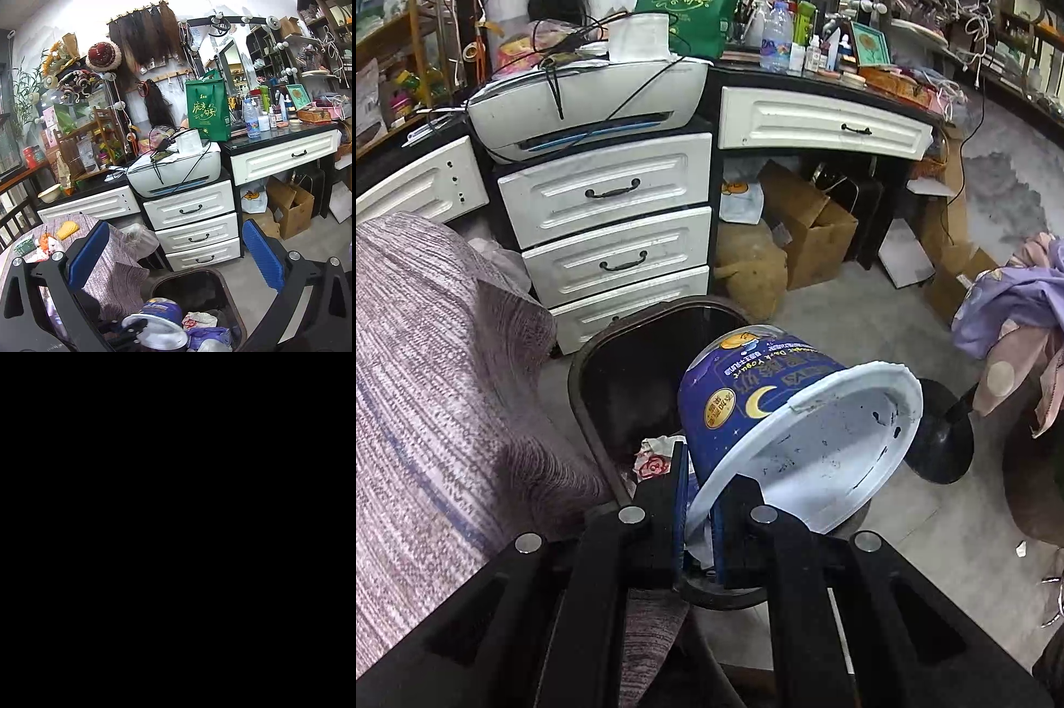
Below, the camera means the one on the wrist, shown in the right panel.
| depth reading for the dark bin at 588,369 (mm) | 332 |
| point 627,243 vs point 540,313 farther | point 627,243 |
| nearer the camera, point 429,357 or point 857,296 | point 429,357 |
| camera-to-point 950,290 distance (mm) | 1102 |
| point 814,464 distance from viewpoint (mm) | 137 |
